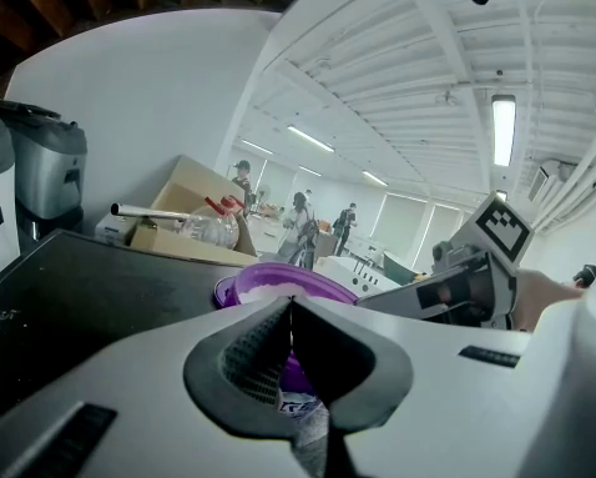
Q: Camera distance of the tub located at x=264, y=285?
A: 0.26 meters.
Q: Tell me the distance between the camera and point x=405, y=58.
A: 1.10 meters.
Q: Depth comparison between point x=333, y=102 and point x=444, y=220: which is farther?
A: Point x=444, y=220.
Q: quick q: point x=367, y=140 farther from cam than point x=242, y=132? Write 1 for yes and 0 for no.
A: 0
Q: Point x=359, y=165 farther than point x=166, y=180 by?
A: 3.31 meters.
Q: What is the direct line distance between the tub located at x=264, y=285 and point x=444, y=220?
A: 5.30 meters.
